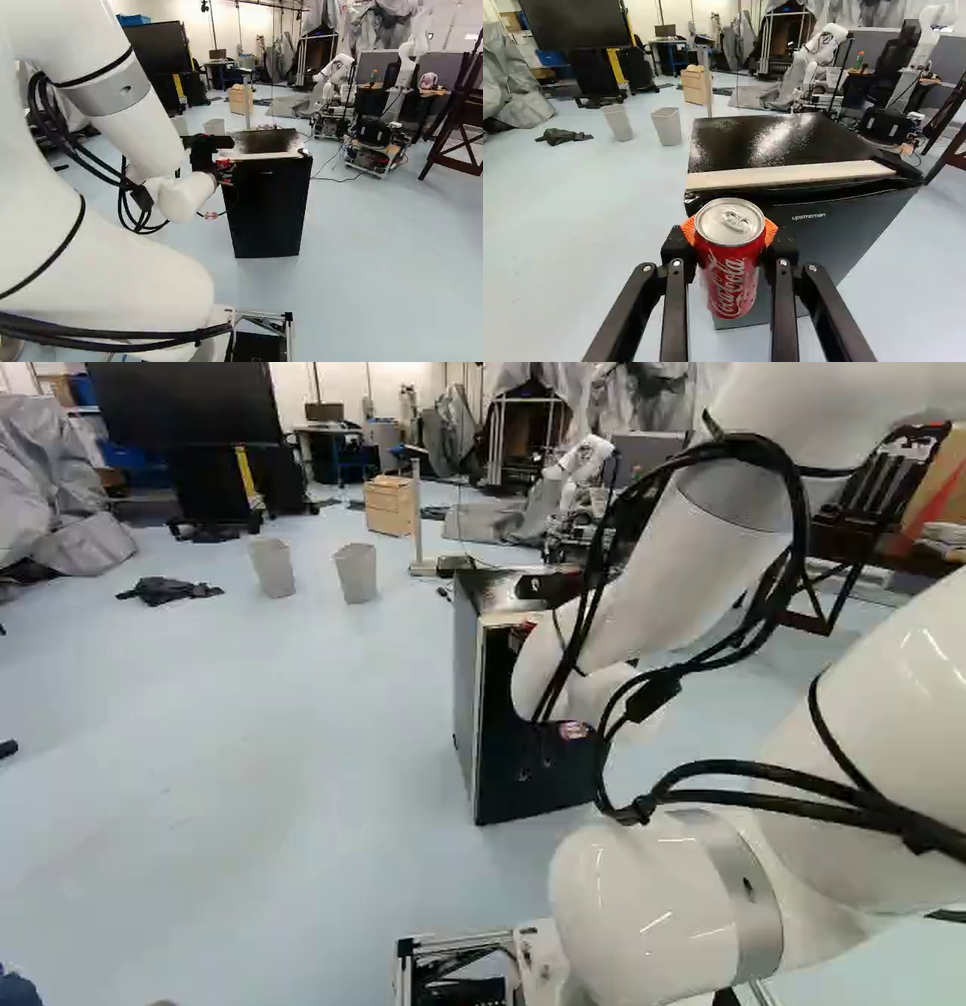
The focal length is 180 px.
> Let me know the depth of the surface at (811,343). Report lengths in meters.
0.77 metres from the camera.
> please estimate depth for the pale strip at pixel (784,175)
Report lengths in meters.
Its depth is about 0.36 metres.
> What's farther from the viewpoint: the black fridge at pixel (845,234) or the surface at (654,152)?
Farther: the surface at (654,152)
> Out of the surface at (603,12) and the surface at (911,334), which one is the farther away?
Looks like the surface at (603,12).
